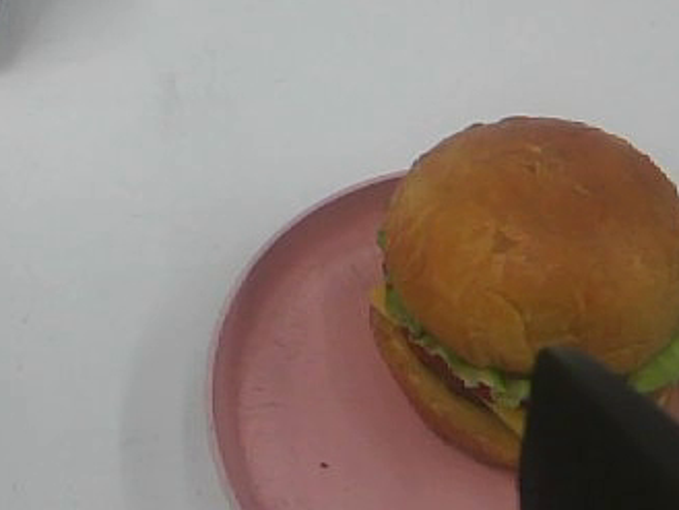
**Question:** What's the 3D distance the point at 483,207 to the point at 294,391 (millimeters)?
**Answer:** Just about 113 mm.

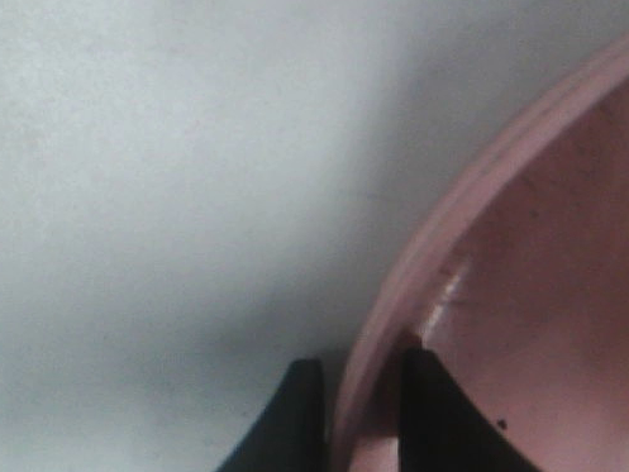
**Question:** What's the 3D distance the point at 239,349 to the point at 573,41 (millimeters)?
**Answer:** Just about 78 mm.

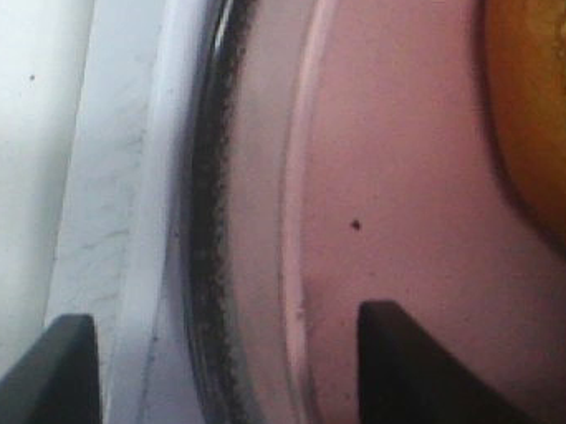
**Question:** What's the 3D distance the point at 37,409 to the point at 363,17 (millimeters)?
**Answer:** Just about 95 mm.

